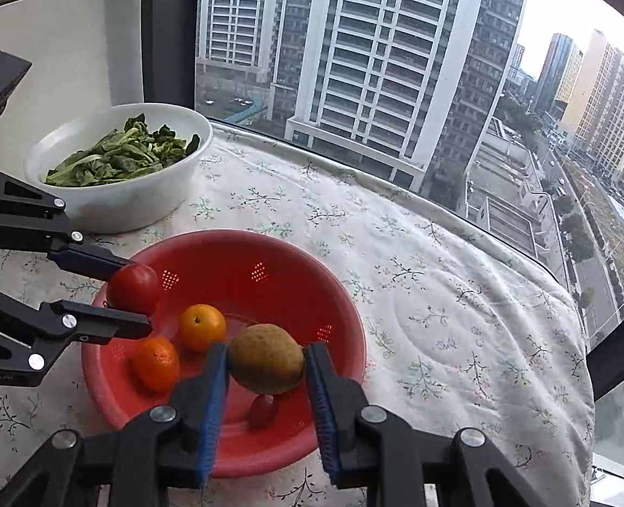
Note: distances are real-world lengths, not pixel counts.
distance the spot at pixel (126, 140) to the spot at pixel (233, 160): 6.7 inches
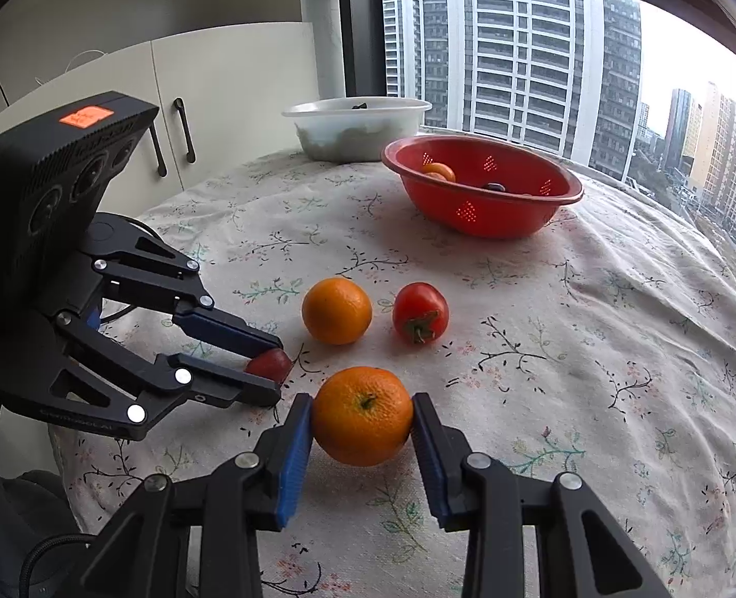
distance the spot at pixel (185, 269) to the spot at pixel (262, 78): 24.2 inches
